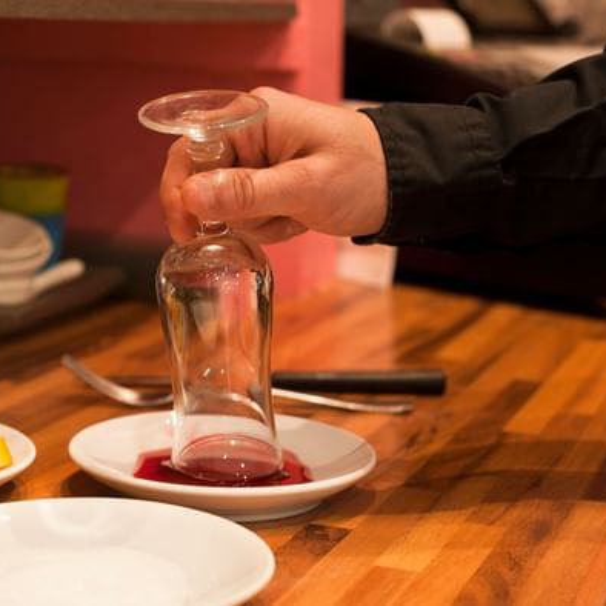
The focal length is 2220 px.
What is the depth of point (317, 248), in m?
1.584
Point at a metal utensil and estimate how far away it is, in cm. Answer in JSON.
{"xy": [162, 400], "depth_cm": 120.8}
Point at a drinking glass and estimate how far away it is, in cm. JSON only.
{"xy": [216, 312], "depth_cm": 106.3}
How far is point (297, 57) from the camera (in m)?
1.471
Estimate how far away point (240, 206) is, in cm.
102.5
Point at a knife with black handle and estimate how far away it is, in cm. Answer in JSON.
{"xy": [334, 382], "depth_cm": 125.0}
